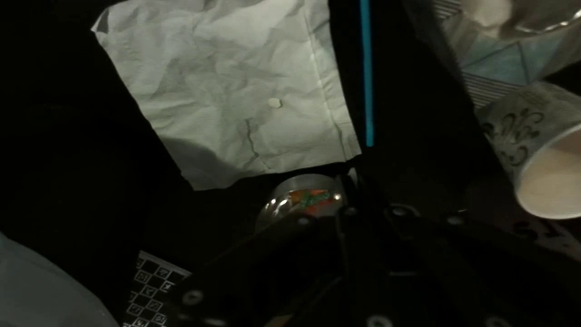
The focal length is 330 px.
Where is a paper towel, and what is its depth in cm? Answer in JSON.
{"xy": [213, 77], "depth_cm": 31.1}
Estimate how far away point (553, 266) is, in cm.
9.6
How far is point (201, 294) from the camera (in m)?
0.09
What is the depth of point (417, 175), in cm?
37.7
